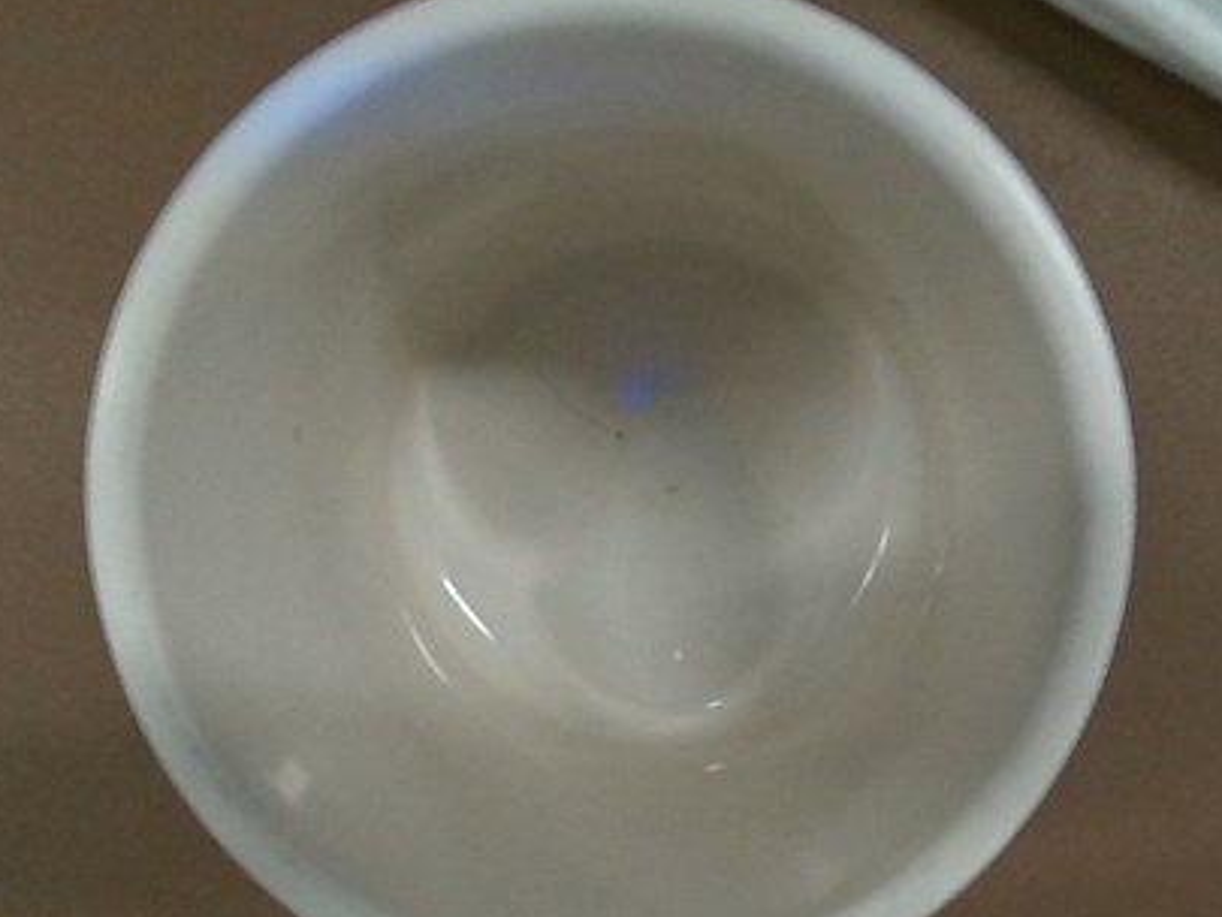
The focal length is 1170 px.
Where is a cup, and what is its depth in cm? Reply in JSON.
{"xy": [611, 456], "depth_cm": 17.3}
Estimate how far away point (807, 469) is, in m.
0.171
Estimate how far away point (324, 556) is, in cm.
14.9
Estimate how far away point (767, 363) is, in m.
0.170
